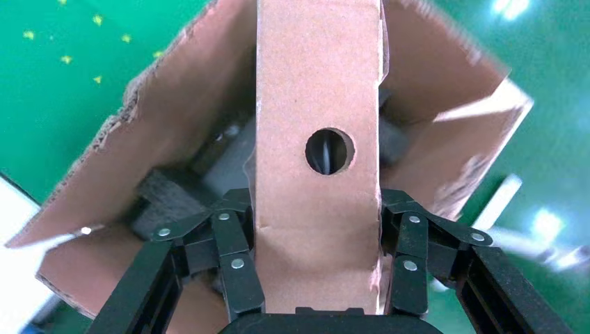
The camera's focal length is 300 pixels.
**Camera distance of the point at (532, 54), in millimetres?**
Close to 528 millimetres.

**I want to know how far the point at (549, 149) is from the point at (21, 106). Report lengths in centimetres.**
Best guess: 87.8 centimetres.

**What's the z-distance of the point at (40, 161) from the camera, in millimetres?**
The depth is 457 millimetres.

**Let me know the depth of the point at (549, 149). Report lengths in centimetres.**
Maybe 54.4 centimetres.

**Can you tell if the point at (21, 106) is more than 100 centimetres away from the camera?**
nope

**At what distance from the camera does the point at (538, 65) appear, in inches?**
Approximately 20.9 inches.

